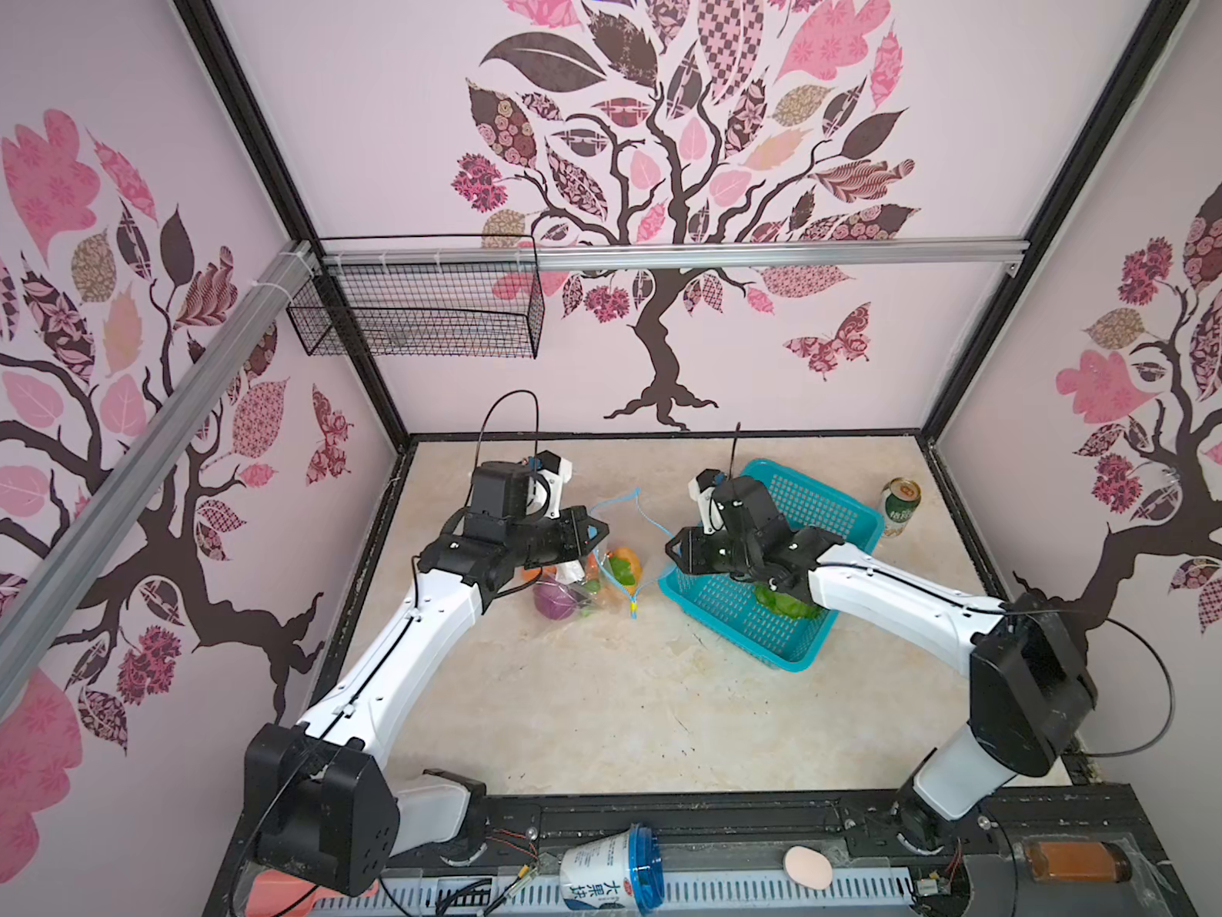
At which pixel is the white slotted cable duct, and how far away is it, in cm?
(416, 895), 72.0 cm
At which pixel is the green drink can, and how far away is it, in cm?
(899, 498), 98.5 cm
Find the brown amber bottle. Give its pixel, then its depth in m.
(1106, 861), 0.699 m
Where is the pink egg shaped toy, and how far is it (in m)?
(808, 867), 0.721 m
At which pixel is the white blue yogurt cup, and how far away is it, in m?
(624, 871), 0.656 m
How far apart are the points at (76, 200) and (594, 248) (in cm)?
63.5
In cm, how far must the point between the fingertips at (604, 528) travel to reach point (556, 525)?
11.2
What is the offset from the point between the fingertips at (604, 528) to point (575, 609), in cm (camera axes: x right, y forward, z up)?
-5.8, 14.0, -14.7
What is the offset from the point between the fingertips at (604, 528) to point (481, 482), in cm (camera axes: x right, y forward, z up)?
-12.1, -19.3, 6.5
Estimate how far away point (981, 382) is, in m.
1.124
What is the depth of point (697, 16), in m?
0.708
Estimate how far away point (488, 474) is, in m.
0.610
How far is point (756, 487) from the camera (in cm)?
66.4
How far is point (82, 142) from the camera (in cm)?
56.4
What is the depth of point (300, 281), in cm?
86.7
